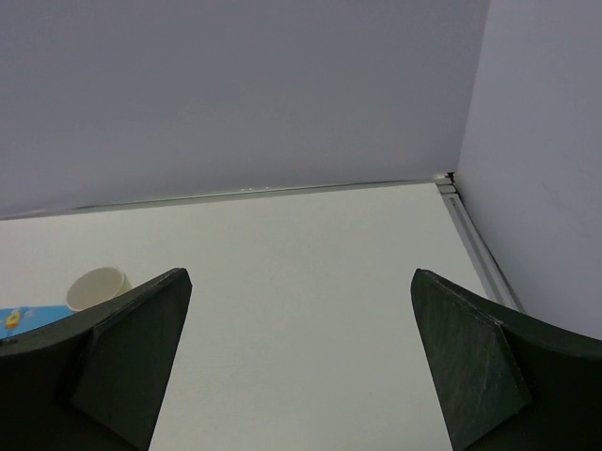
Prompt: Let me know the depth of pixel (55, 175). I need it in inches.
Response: ~32.6 inches.

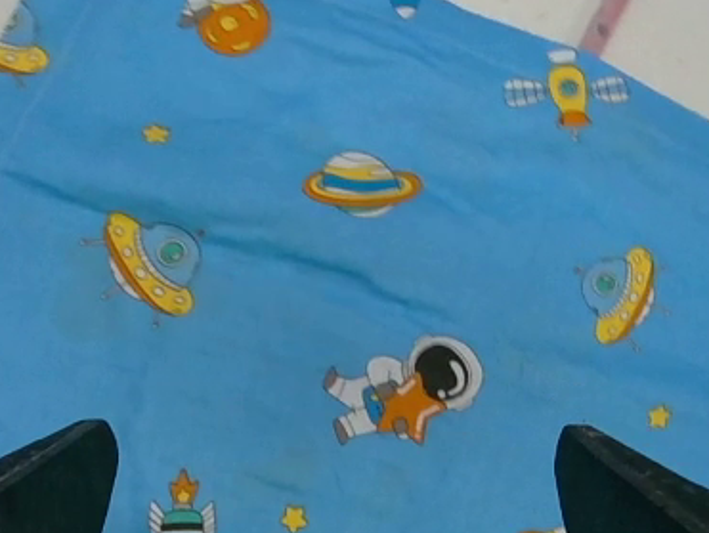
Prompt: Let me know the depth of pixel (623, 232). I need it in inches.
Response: ~15.5 inches.

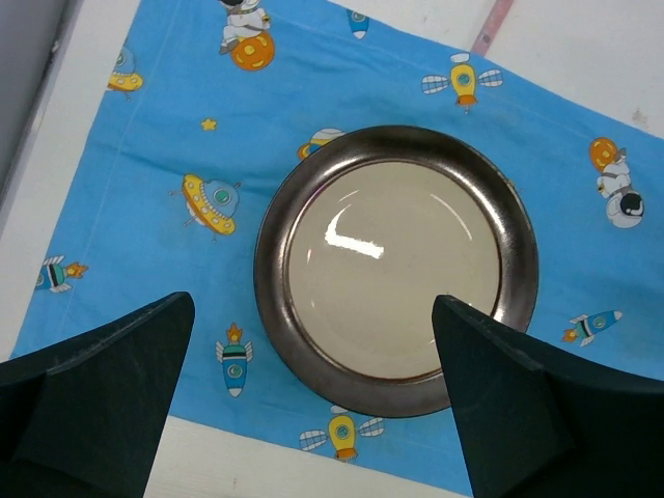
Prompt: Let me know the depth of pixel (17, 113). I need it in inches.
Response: ~12.9 inches.

